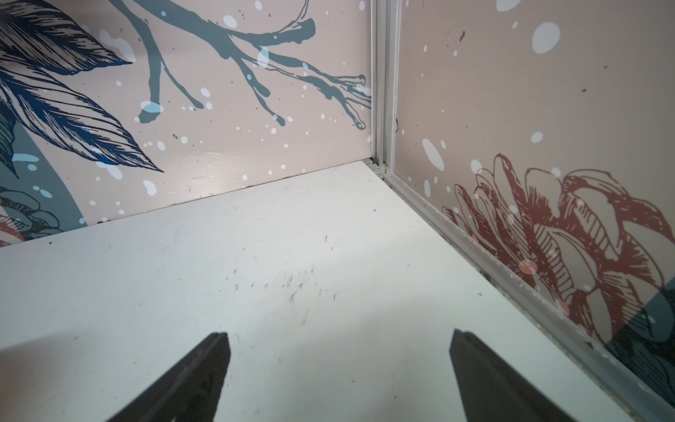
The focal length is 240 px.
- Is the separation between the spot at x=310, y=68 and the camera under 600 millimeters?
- yep
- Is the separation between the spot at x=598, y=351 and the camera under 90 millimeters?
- nope
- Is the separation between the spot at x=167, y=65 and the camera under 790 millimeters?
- yep
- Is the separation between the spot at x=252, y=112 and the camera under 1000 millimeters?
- yep
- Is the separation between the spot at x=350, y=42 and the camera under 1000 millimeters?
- yep
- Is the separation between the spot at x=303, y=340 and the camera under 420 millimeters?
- yep
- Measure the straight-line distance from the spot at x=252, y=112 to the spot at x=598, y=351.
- 522 millimeters
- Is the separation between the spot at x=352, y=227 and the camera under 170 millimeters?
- nope
